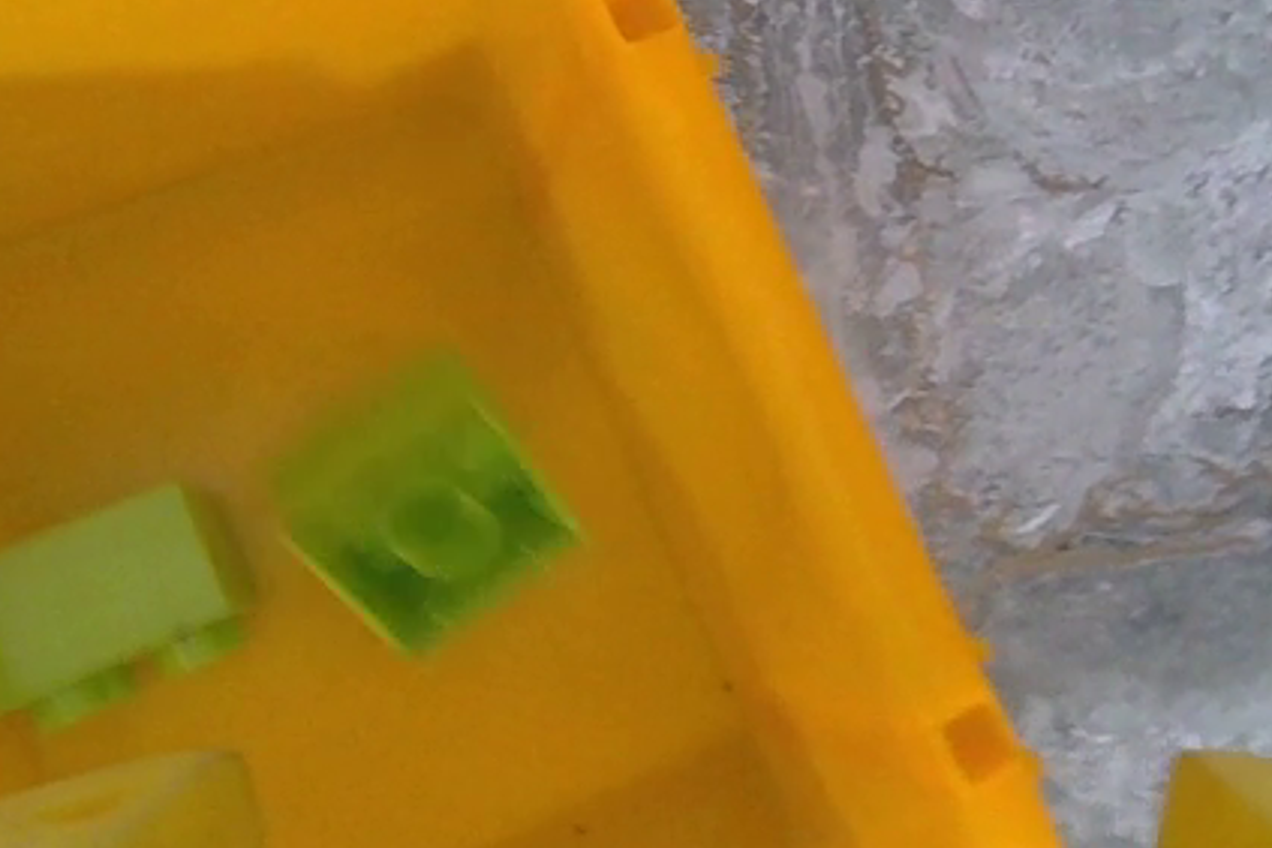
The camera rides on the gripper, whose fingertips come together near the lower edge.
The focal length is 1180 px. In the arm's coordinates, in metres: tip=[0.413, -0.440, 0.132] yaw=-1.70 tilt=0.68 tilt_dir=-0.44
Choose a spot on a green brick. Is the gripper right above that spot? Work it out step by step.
Green brick: pixel (419, 509)
Spot straight below the gripper: (557, 712)
Error right in the picture ≈ -0.023 m
Error up in the picture ≈ 0.030 m
Picture right, in the arm's axes = (cos(yaw), sin(yaw)) = (cos(-1.70), sin(-1.70)) = (-0.129, -0.992)
Picture up, in the arm's axes = (-sin(yaw), cos(yaw)) = (0.992, -0.129)
Move = error right · picture right + error up · picture up = -0.023 · (-0.129, -0.992) + 0.030 · (0.992, -0.129) = (0.033, 0.019) m
New position = tip + move = (0.413, -0.440) + (0.033, 0.019) = (0.446, -0.421) m
Distance to move = √(0.033² + 0.019²) = 0.038 m
Lined up (within 0.02 m)? 0.038 ≥ 0.02, so no
